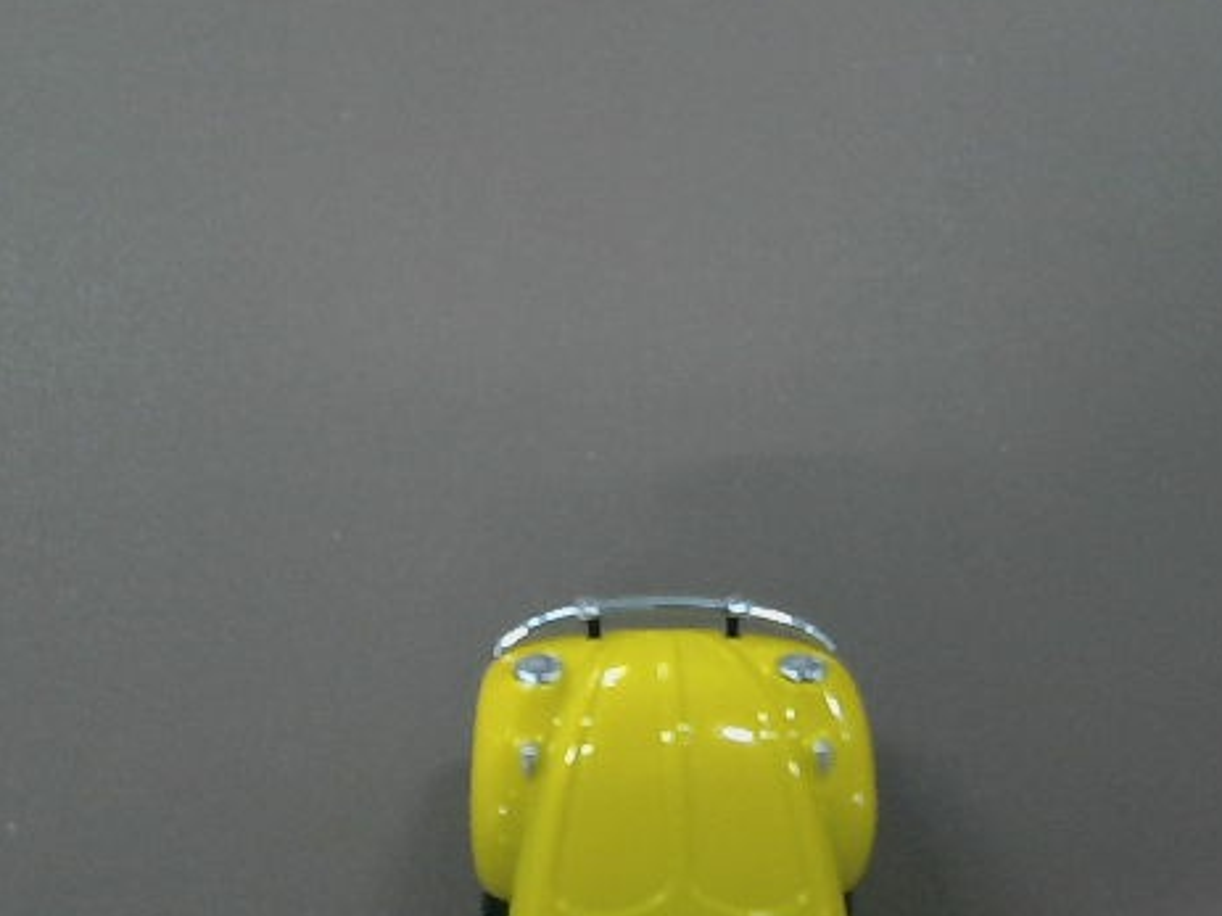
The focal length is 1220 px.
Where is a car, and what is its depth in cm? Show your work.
Pixel: (674, 766)
Edges: (473, 840), (872, 840)
Size in pixels = 872 − 473 = 399 px
Actual size ≈ 4.6 cm
Distance from the camera = focal length × actual size ÷ size in pixels = 1220 × 4.6 ÷ 399 = 14.1 cm
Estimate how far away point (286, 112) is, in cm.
21.5
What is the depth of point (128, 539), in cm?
18.9
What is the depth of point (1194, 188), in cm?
21.8
